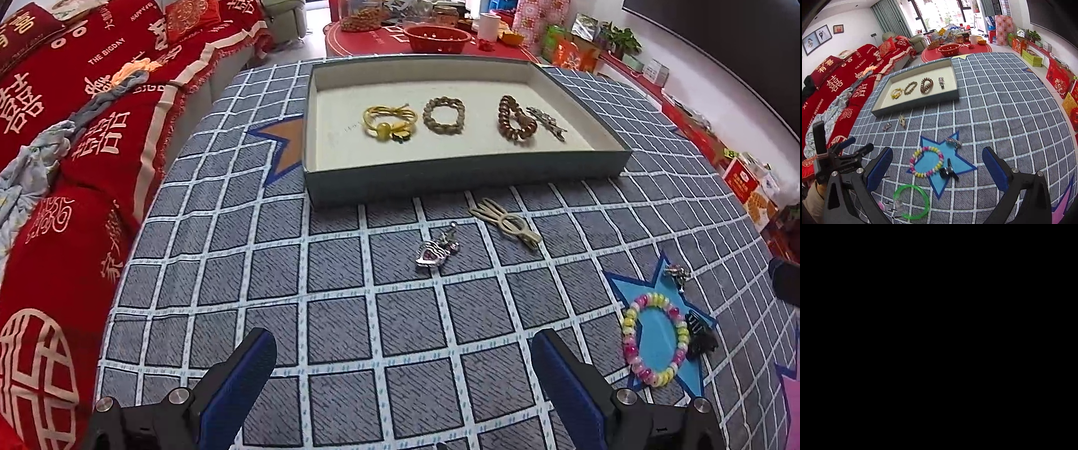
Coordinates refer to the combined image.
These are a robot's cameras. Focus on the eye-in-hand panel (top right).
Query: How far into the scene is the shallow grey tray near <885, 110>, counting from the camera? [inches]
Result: ~12.1 inches.
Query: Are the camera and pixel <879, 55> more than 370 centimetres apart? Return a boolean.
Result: False
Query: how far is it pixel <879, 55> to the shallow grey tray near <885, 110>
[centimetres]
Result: ~217.5 centimetres.
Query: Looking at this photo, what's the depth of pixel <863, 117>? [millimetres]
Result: ~382 millimetres.
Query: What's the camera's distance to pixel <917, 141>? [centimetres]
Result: ~23.5 centimetres.
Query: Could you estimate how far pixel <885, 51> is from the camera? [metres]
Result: ~1.687 metres.
